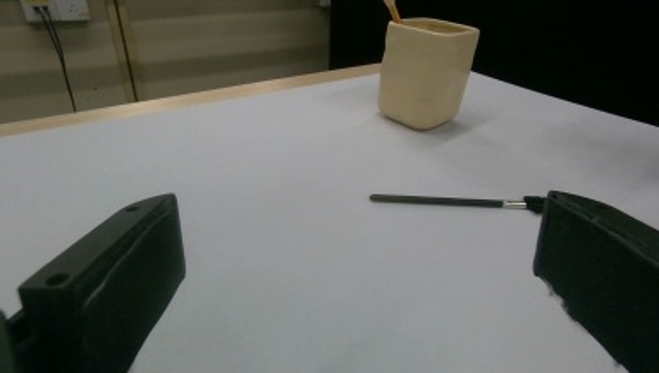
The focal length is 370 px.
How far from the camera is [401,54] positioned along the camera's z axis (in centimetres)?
40.6

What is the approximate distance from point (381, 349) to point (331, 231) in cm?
9.8

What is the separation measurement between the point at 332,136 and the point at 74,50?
1.243 m

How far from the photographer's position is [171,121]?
0.411 metres

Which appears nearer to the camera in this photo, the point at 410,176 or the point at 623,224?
the point at 623,224

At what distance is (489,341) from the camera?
0.208 metres

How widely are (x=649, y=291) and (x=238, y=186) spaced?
283mm

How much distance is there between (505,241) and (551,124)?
0.289m

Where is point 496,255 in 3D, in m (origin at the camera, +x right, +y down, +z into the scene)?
(0.119, 0.049, 0.268)

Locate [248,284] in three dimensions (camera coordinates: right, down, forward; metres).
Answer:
(-0.050, 0.060, 0.227)

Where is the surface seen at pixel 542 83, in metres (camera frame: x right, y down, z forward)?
(0.473, -0.229, 0.829)

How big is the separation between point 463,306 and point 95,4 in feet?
4.765

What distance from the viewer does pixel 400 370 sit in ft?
0.619

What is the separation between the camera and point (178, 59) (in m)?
1.444

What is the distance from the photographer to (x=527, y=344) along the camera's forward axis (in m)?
0.208

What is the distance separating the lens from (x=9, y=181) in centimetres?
29.4

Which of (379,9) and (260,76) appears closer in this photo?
(379,9)

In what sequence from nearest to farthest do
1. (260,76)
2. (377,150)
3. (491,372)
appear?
(491,372) < (377,150) < (260,76)

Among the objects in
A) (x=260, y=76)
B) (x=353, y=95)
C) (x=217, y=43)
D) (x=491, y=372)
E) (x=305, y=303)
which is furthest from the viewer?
(x=260, y=76)

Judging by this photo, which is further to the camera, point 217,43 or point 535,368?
point 217,43

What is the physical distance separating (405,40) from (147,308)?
39.1 cm

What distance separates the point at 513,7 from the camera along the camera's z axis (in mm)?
846

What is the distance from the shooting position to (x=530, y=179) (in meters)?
0.363
